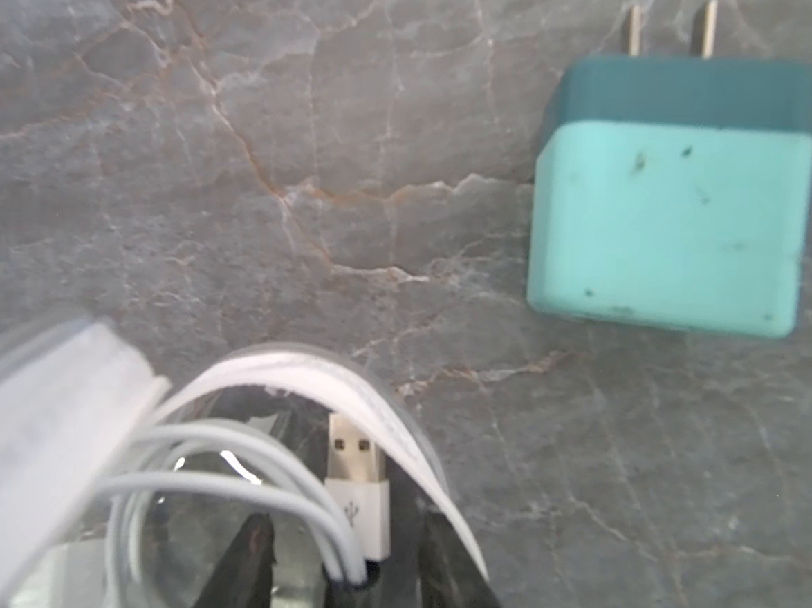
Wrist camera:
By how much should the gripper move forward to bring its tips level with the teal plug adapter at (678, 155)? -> Approximately 0.018 metres
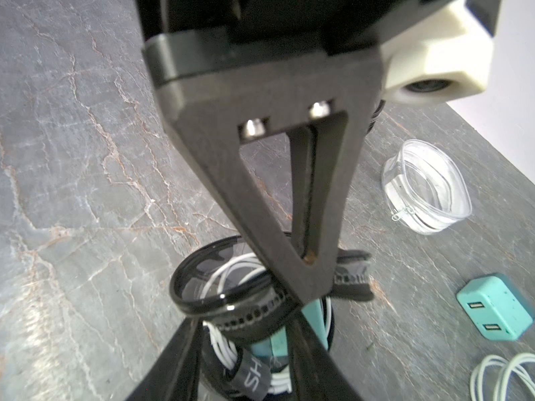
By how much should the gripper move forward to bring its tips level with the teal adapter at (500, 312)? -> Approximately 0.071 metres
